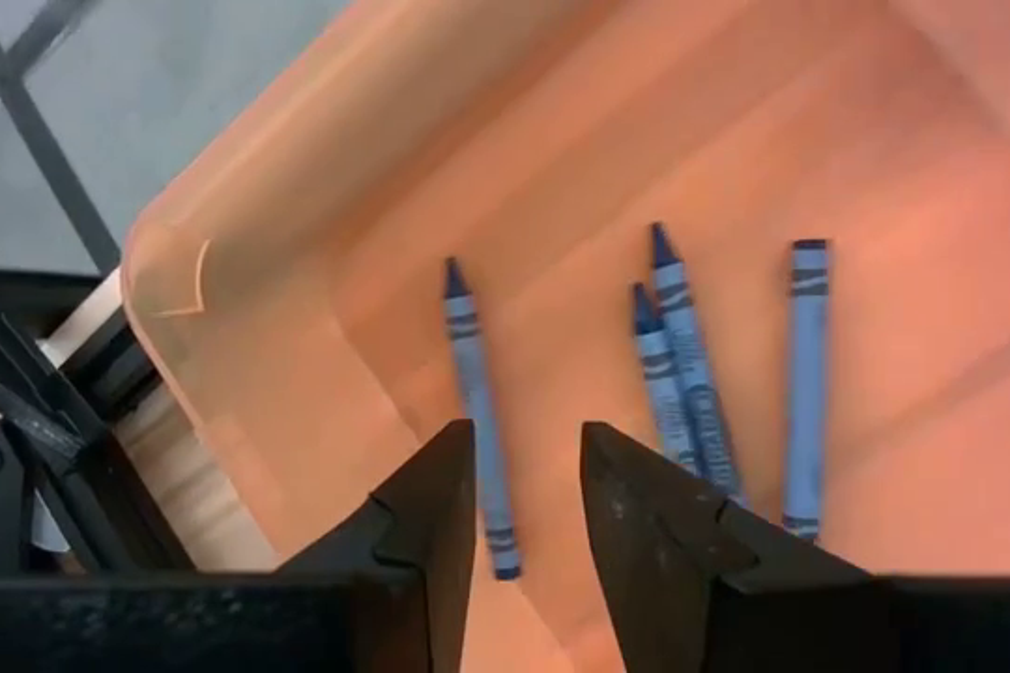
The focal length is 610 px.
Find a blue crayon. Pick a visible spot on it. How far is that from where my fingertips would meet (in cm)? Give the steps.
Where the fingertips would meet: at (531, 448), depth ≈ 11.0 cm
Blue crayon: at (459, 300), depth ≈ 16.8 cm
Ahead = object depth - fingertip depth = 16.8 - 11.0 = 5.8 cm
Right of the fingertips ≈ -1.4 cm
Down from the fingertips ≈ -3.1 cm
Total distance = sqrt(ahead^2 + right^2 + down^2) = sqrt(5.8^2 + (-1.4)^2 + (-3.1)^2) = 6.7 cm
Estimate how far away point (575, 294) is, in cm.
16.6
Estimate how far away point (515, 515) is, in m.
0.175
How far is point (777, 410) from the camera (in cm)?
15.4
